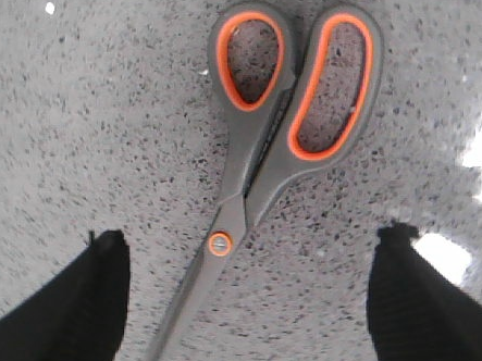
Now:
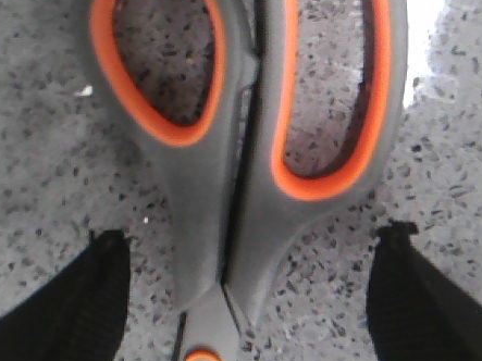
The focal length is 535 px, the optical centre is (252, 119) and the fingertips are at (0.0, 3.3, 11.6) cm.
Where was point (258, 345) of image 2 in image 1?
[255, 246]
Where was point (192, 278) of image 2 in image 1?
[228, 187]
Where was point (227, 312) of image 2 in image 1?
[243, 214]
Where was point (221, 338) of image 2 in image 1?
[235, 229]
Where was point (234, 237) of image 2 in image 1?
[257, 172]
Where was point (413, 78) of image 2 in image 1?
[381, 112]
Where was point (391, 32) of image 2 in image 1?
[369, 82]
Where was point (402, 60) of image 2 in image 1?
[371, 98]
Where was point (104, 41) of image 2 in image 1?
[222, 49]
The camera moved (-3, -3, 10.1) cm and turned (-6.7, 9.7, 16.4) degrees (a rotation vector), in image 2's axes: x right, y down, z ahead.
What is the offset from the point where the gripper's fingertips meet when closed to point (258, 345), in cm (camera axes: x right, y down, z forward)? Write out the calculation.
Same point in image 1: (255, 246)
Lens distortion: small
Without the rotation = (255, 246) rotated by (6.7, -9.7, -16.4) degrees = (192, 190)
Shift in y = 190 - 345 = -155 px
Pixels from centre = 190 - 119 = 71 px
Depth = (focal length * move down - pixels from centre * move ahead) / shift = (535 * (-3) - 71 * 10.1) / (-155) = (-1605 - 717.1) / (-155) = -2322.1 / (-155) = 15.0 cm
Right of the camera = (x - centre x) * depth / focal length = (258 - 252) * 15.0 / 535 = 0.2 cm
Down from the camera = (y - centre y) * depth / focal length = (345 - 119) * 15.0 / 535 = 6.3 cm
Offset = (right, down, depth) - fingertips = (0.2, 6.3, 15.0) - (0.0, 3.3, 11.6) = (0.2, 3.0, 3.4) cm
Between the fingers? no
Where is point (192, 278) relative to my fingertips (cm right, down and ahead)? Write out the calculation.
Same point in image 1: (228, 187)
Lens distortion: small
Without the rotation = (228, 187) rotated by (6.7, -9.7, -16.4) degrees = (149, 143)
Shift in y = 143 - 278 = -135 px
Pixels from centre = 143 - 119 = 24 px
Depth = (focal length * move down - pixels from centre * move ahead) / shift = (535 * (-3) - 24 * 10.1) / (-135) = (-1605 - 242.4) / (-135) = -1847.4 / (-135) = 13.7 cm
Right of the camera = (x - centre x) * depth / focal length = (192 - 252) * 13.7 / 535 = -1.5 cm
Down from the camera = (y - centre y) * depth / focal length = (278 - 119) * 13.7 / 535 = 4.1 cm
Offset = (right, down, depth) - fingertips = (-1.5, 4.1, 13.7) - (0.0, 3.3, 11.6) = (-1.5, 0.8, 2.1) cm
Between the fingers? no
